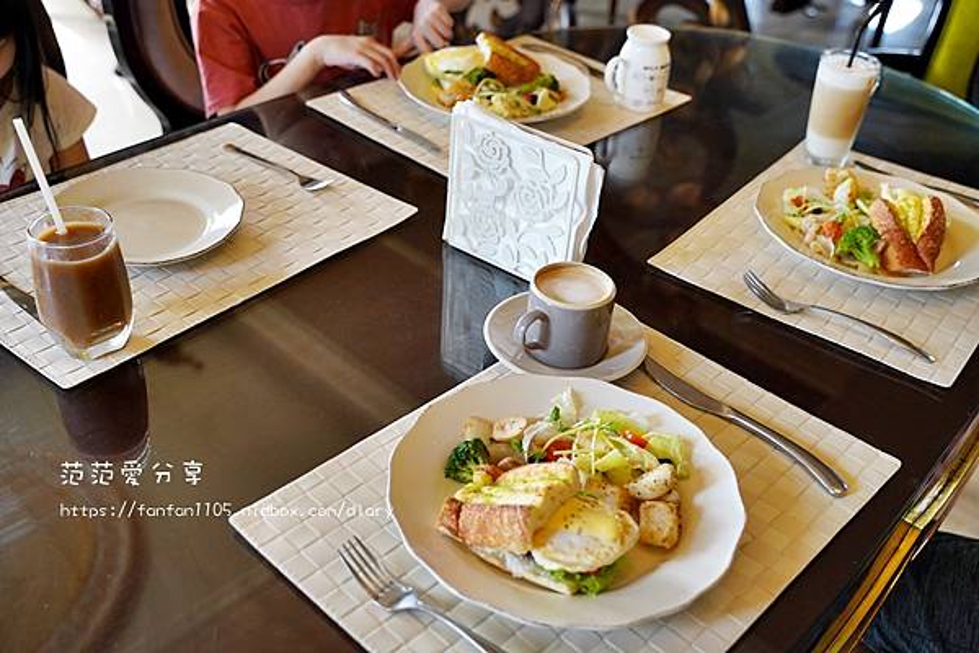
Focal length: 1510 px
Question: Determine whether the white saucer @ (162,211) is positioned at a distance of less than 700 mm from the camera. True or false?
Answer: False

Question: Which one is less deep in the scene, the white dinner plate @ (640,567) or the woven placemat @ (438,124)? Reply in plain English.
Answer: Of the white dinner plate @ (640,567) and the woven placemat @ (438,124), nearest the camera position is the white dinner plate.

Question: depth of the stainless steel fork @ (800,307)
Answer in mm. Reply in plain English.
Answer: The stainless steel fork @ (800,307) appears at a camera distance of 1374 mm.

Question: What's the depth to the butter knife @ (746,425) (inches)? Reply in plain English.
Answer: In camera coordinates, the butter knife @ (746,425) has a depth of 48.7 in.

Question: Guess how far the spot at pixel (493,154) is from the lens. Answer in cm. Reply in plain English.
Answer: The distance between the lens and the spot at pixel (493,154) is 136.0 cm.

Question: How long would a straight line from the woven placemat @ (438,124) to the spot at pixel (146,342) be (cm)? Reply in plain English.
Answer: The distance from the woven placemat @ (438,124) to the spot at pixel (146,342) is 48.9 cm.

